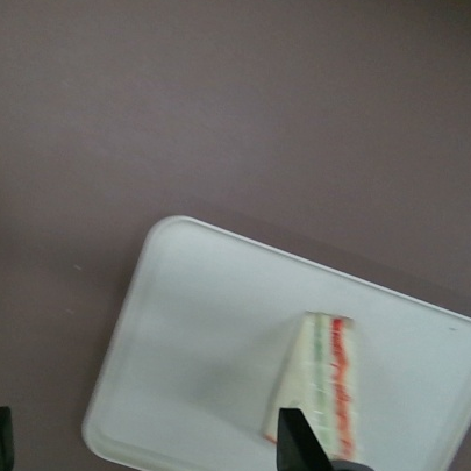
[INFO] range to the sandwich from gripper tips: 290 mm
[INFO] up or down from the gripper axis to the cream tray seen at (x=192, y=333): down
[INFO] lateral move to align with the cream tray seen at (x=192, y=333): 24 mm right
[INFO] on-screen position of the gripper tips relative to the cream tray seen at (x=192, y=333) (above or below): below
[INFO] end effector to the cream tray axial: 286 mm
